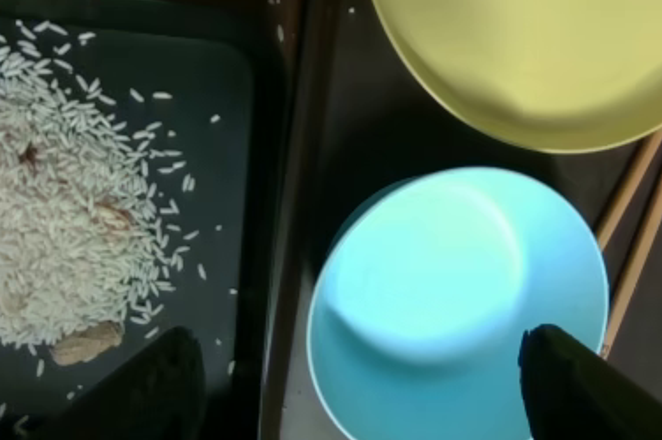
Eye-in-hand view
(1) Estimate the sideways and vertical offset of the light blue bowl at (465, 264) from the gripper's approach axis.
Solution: right by 4.9 cm, down by 8.7 cm
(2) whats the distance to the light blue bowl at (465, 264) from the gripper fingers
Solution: 17.2 cm
